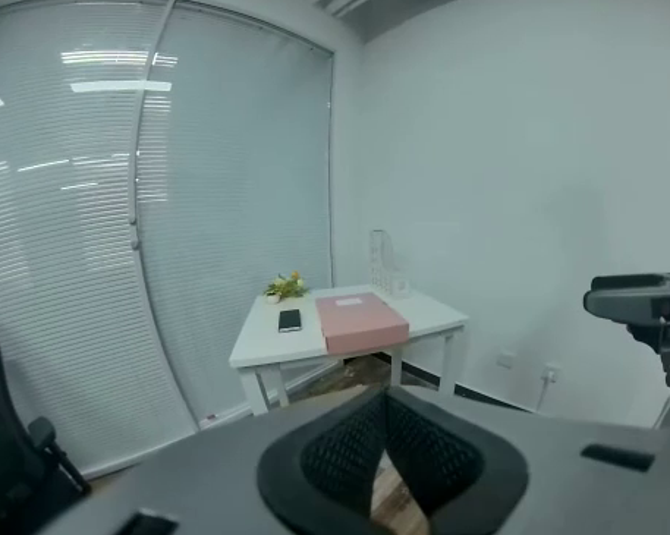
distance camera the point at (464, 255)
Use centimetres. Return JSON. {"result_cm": 104.7}
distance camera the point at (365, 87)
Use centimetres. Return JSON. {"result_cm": 144.7}
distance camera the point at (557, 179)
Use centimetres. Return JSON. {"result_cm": 63.8}
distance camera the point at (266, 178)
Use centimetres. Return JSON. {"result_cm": 123.1}
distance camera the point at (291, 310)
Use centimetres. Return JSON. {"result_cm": 86.6}
